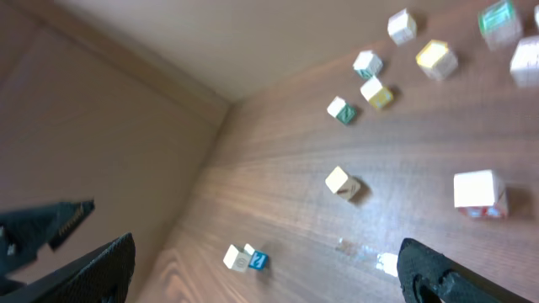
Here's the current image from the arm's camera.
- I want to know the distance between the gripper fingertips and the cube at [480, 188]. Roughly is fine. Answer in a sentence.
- That's about 23 cm.
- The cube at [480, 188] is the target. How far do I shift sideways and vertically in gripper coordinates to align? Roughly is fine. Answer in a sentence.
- Move the gripper 19 cm right and 6 cm down.
